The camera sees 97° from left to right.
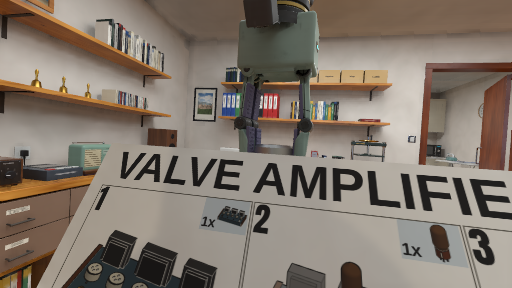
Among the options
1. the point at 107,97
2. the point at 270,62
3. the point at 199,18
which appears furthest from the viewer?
the point at 199,18

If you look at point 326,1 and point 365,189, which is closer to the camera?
point 365,189

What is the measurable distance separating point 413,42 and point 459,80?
272.6cm

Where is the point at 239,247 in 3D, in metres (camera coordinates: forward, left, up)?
(0.116, 0.008, -0.053)

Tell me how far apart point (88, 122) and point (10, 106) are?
520mm

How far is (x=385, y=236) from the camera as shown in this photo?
10.9 centimetres

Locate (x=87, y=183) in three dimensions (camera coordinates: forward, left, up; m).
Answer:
(1.331, 0.994, -0.233)

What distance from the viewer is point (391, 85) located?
261.8 cm

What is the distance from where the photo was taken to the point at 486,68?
2.66m

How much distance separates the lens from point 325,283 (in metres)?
0.10

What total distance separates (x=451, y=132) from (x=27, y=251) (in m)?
6.79

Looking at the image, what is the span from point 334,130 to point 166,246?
3101mm

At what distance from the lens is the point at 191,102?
134.54 inches

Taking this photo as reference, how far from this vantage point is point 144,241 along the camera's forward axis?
124 millimetres

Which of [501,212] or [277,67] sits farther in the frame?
[277,67]

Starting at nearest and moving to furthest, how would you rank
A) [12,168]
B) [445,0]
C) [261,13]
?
[261,13], [12,168], [445,0]

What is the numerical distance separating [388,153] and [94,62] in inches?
130.30

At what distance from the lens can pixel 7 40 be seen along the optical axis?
1.34 metres

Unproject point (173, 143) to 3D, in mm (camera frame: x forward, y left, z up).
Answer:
(2542, 929, 6)

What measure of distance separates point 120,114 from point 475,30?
4.05 m

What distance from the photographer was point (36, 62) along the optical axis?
58.86 inches

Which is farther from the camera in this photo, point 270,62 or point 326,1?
point 326,1

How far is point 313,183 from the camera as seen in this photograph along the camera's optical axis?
127 mm
